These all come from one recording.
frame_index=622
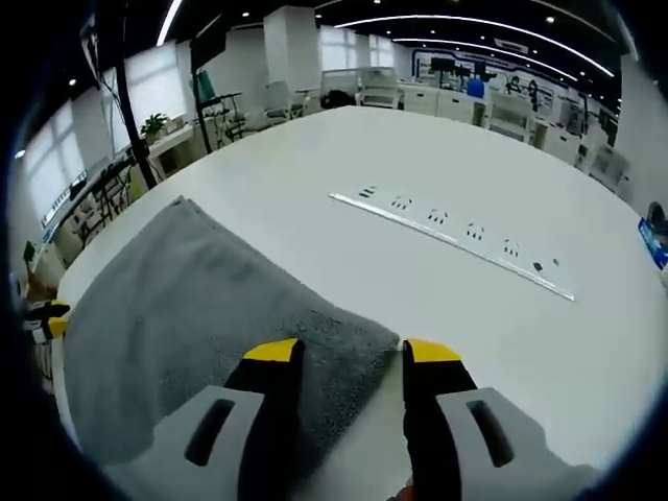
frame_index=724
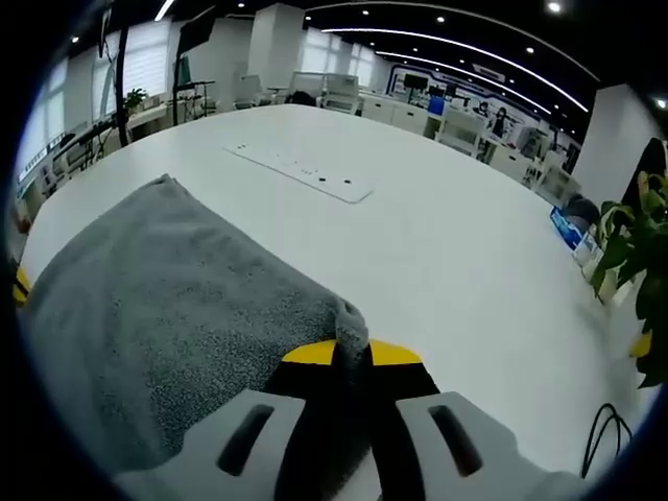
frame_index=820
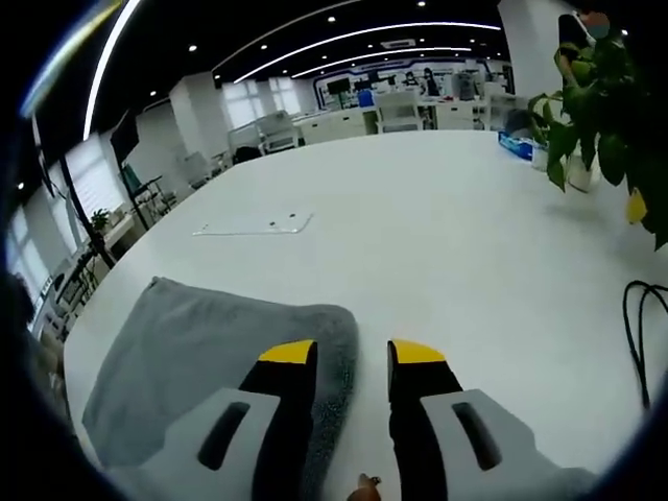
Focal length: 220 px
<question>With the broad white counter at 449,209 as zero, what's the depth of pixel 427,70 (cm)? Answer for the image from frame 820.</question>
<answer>Roughly 398.6 cm</answer>
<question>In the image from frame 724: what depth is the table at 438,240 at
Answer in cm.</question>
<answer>Roughly 22.3 cm</answer>
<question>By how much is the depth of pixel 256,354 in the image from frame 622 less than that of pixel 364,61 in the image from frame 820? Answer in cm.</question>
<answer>456.9 cm</answer>
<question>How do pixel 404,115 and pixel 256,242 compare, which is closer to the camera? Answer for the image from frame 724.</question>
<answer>Pixel 256,242</answer>
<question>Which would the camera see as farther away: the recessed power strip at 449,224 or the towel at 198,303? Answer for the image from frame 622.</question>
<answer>The recessed power strip</answer>
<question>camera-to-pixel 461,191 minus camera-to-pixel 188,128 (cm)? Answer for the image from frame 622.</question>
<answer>Roughly -118.0 cm</answer>
